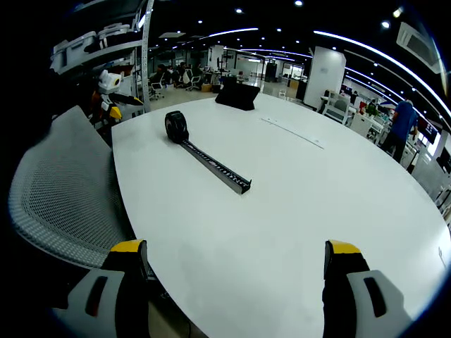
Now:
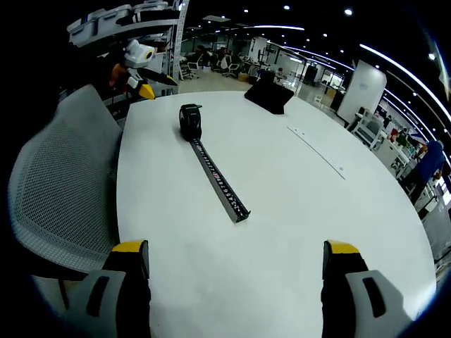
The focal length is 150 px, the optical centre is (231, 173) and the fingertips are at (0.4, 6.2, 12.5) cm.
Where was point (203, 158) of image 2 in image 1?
[196, 153]
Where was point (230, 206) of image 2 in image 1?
[233, 182]
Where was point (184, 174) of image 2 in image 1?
[183, 169]
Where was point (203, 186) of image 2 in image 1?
[202, 174]
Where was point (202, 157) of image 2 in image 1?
[195, 152]
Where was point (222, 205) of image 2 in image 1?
[224, 184]
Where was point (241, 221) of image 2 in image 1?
[244, 193]
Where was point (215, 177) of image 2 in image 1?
[212, 164]
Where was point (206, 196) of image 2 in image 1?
[208, 182]
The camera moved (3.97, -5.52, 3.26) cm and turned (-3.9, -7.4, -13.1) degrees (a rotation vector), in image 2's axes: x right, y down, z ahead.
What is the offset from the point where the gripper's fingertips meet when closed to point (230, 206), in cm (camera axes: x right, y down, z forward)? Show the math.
Same point in image 1: (233, 182)
Lens distortion: small
Without the rotation = (233, 182) rotated by (3.9, 7.4, 13.1) degrees = (251, 174)
Shift in y = 174 - 206 = -32 px
Pixels from centre = 174 - 173 = 1 px
Depth = (focal length * move down - pixels from centre * move ahead) / shift = (150 * (-5.52) - 1 * 3.26) / (-32) = (-828 - 3.26) / (-32) = -831.26 / (-32) = 26.0 cm
Right of the camera: about -0.1 cm
Down from the camera: about 5.9 cm
Offset = (right, down, depth) - fingertips = (-0.1, 5.9, 26.0) - (0.4, 6.2, 12.5) = (-0.5, -0.3, 13.5) cm
Would the fingertips close on that exact spot? no
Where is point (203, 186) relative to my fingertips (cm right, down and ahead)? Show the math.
Same point in image 1: (202, 174)
Lens distortion: small
Without the rotation = (202, 174) rotated by (3.9, 7.4, 13.1) degrees = (223, 160)
Shift in y = 160 - 186 = -26 px
Pixels from centre = 160 - 173 = -13 px
Depth = (focal length * move down - pixels from centre * move ahead) / shift = (150 * (-5.52) - (-13) * 3.26) / (-26) = (-828 - (-42.38)) / (-26) = -785.62 / (-26) = 30.2 cm
Right of the camera: about -5.8 cm
Down from the camera: about 2.7 cm
Offset = (right, down, depth) - fingertips = (-5.8, 2.7, 30.2) - (0.4, 6.2, 12.5) = (-6.2, -3.5, 17.7) cm
Would the fingertips close on that exact spot? no
